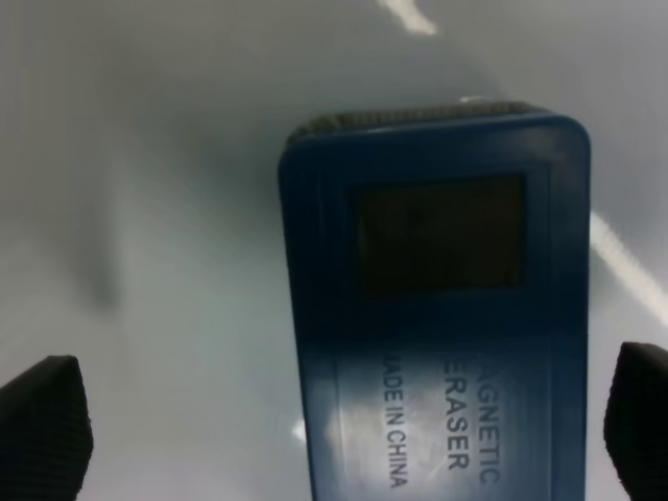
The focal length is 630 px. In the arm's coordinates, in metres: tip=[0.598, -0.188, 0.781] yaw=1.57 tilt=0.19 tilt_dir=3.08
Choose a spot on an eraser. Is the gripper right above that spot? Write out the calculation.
Eraser: at (450, 313)
Going straight down, the gripper lands at: (346, 334)
Gap right in the image: about 0.017 m
Gap up in the image: about 0.020 m
Image right, in the arm's axes = (cos(yaw), sin(yaw)) = (cos(1.57), sin(1.57)) = (0.001, 1.000)
Image up, in the arm's axes = (-sin(yaw), cos(yaw)) = (-1.000, 0.001)
Move = gap right * image right + gap up * image up = 0.017 * (0.001, 1.000) + 0.020 * (-1.000, 0.001) = (-0.020, 0.017) m
Target = tip + move = (0.598, -0.188) + (-0.020, 0.017) = (0.578, -0.171) m
Length of the move = sqrt((-0.020)^2 + 0.017^2) = 0.026 m
Lined up (within 0.02 m)? 0.026 >= 0.02, so no
